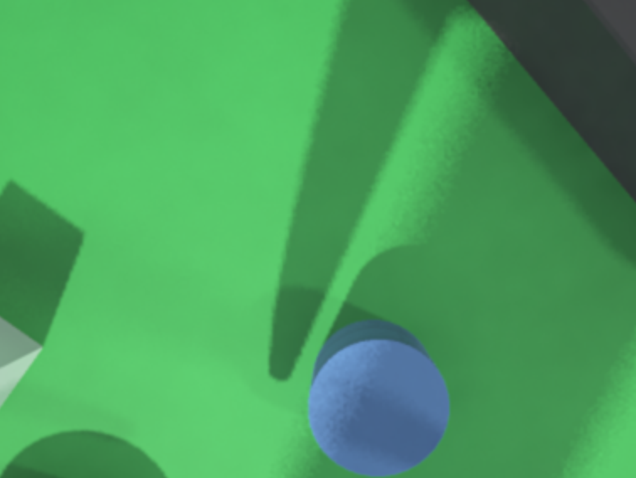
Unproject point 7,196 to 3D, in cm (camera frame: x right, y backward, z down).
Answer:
(-9.0, -17.4, -1.2)

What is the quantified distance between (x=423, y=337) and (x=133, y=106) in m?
0.11

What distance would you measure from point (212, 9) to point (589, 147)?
0.12 metres

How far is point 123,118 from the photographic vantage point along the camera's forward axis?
17.2 cm

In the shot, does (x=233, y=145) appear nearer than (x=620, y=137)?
No

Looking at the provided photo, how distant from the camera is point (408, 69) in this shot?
0.17m

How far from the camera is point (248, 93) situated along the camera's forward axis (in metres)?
0.17

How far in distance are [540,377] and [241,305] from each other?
0.09 m

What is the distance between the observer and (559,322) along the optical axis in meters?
0.17

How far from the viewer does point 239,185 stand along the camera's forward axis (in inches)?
6.77

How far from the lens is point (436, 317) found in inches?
6.79

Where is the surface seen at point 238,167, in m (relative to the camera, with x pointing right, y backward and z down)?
(-0.023, -0.172, -0.021)

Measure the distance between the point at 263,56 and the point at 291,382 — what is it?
0.10 meters

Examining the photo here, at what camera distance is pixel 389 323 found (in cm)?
17.0

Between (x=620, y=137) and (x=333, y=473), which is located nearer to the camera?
(x=620, y=137)

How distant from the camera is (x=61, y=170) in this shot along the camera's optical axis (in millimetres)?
173

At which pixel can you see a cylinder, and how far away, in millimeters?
[377,399], 149 millimeters
